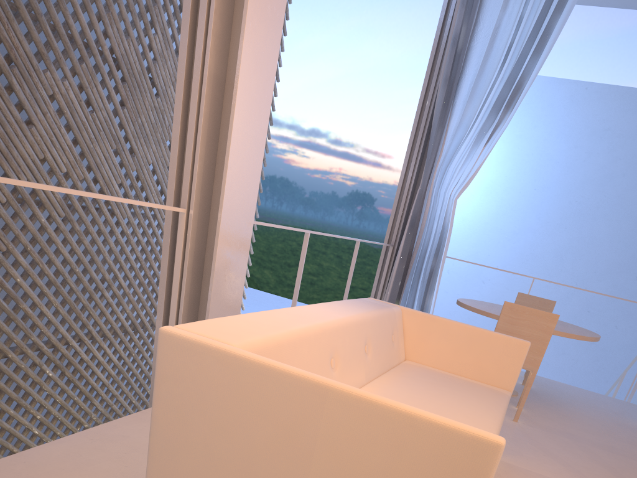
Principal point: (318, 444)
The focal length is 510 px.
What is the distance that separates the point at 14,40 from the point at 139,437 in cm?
219

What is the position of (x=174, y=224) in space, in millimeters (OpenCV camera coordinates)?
(-352, -538, 1250)

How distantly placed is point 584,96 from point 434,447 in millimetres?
8975

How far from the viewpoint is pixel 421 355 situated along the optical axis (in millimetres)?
1548

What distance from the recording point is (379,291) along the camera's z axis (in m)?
2.93

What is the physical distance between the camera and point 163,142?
10.9ft

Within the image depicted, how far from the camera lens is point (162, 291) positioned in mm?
1307

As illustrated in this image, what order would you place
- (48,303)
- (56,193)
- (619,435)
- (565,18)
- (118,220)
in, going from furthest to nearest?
(118,220), (48,303), (56,193), (565,18), (619,435)

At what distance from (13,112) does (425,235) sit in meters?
2.04

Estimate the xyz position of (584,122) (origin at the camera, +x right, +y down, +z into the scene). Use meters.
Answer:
(3.79, -4.60, 7.30)

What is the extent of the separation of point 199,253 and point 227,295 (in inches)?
4.8

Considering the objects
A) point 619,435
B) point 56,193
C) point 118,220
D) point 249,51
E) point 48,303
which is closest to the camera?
point 249,51

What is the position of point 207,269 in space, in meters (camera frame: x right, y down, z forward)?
(-0.29, -0.45, 1.32)

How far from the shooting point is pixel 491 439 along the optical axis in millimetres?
592

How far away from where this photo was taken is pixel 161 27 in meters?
2.98

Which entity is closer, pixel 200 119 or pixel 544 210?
pixel 200 119

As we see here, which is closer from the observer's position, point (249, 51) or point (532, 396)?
point (249, 51)

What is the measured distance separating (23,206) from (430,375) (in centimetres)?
235

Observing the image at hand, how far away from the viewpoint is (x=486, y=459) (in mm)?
597

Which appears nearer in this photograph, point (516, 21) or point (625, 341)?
point (516, 21)

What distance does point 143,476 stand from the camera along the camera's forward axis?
3.35ft

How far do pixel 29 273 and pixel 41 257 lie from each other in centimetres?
16

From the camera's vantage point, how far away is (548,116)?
744 centimetres
